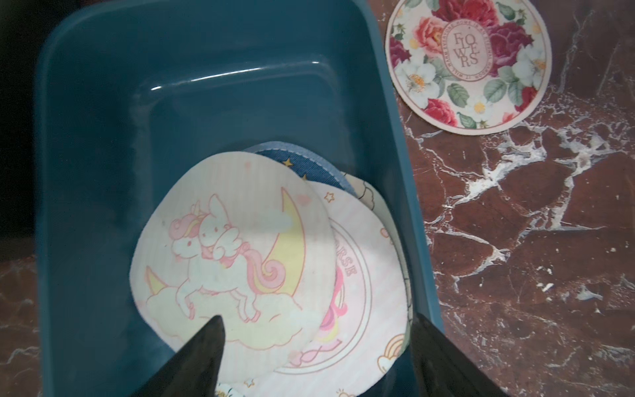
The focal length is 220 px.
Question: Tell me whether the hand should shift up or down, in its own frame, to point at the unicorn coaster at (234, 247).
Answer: down

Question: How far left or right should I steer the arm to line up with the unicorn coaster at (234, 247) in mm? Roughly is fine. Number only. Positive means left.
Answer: 70

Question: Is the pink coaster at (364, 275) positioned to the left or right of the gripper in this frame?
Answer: right

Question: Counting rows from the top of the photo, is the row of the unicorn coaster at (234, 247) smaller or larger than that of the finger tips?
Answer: Smaller.

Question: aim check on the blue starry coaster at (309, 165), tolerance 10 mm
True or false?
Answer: False.

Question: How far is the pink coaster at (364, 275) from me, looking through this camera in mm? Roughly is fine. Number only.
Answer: 181

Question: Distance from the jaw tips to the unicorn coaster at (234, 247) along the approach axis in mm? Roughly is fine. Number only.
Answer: 89

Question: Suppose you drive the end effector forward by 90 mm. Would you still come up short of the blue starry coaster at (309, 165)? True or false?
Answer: True.

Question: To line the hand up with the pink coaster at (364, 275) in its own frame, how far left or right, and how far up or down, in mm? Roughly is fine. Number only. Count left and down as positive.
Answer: -39, 47

